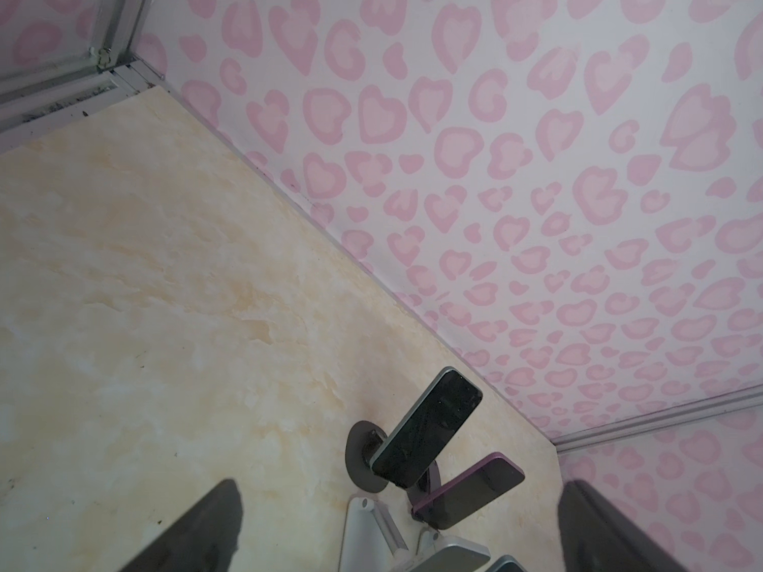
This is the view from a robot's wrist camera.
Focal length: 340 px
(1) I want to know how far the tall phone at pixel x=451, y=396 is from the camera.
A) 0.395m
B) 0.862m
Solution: A
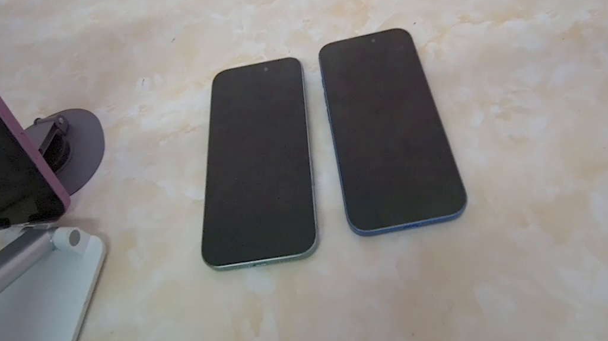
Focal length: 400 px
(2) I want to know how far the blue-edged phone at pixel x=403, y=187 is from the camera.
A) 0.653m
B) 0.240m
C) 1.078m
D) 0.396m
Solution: B
